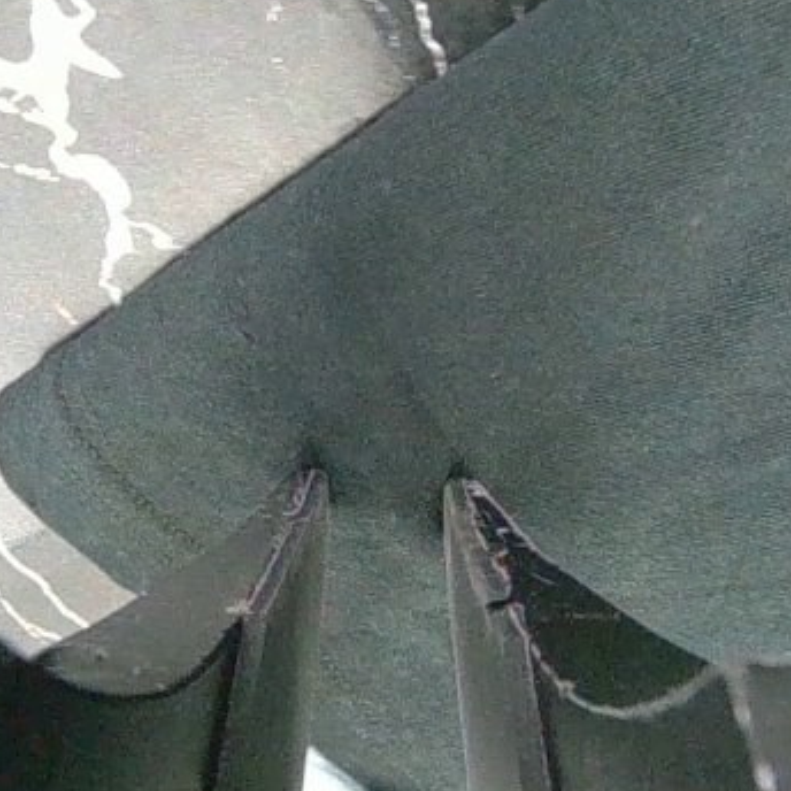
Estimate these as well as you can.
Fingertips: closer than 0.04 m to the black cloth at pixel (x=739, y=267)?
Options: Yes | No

No

